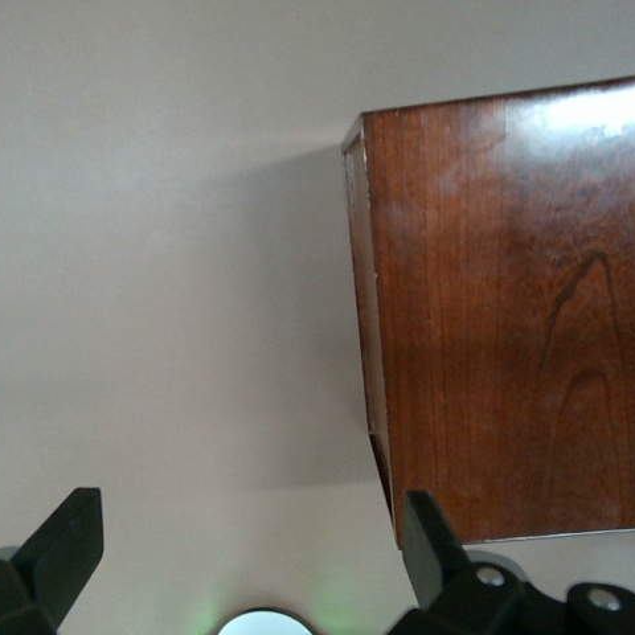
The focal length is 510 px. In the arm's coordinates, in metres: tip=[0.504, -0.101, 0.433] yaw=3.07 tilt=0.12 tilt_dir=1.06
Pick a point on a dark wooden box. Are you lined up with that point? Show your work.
Dark wooden box: at (528, 224)
Going straight down, the gripper lands at: (295, 301)
Error right in the image ≈ 0.172 m
Error up in the image ≈ 0.086 m
Image right, in the arm's axes = (cos(yaw), sin(yaw)) = (cos(3.07), sin(3.07)) = (-0.997, 0.072)
Image up, in the arm's axes = (-sin(yaw), cos(yaw)) = (-0.072, -0.997)
Move = error right × image right + error up × image up = 0.172 × (-0.997, 0.072) + 0.086 × (-0.072, -0.997) = (-0.178, -0.073) m
Goal = tip + move = (0.504, -0.101) + (-0.178, -0.073) = (0.326, -0.174) m
Length of the move = √((-0.178)² + (-0.073)²) = 0.192 m
Lined up (within 0.02 m)? 0.192 ≥ 0.02, so no
